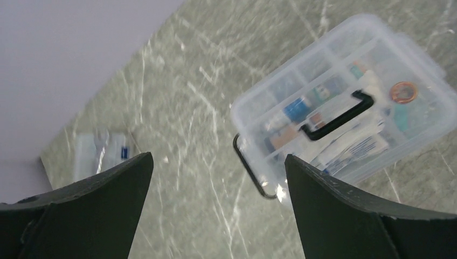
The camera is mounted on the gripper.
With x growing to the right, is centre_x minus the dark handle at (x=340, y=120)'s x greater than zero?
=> no
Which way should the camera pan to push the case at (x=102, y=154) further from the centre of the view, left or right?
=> right
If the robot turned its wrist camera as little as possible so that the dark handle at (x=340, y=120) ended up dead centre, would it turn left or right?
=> right
